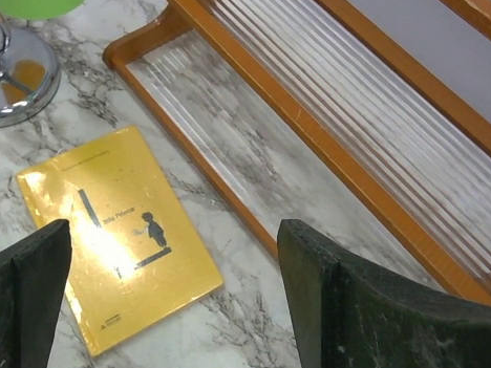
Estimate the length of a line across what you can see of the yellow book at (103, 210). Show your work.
Actual size ~ 21.3 cm
Endpoints: (73, 149), (158, 319)
Apparent size = sqrt((158 - 73)**2 + (319 - 149)**2) = 190 px
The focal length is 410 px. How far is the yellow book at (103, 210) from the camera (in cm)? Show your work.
Distance from the camera = focal length * actual size / apparent size = 410 * 21.3 / 190 = 46.0 cm
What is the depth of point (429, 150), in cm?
52.7
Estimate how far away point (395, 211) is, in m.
0.314
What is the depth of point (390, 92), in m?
0.554
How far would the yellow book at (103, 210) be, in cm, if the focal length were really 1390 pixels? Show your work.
Distance from the camera = focal length * actual size / apparent size = 1390 * 21.3 / 190 = 155.8 cm
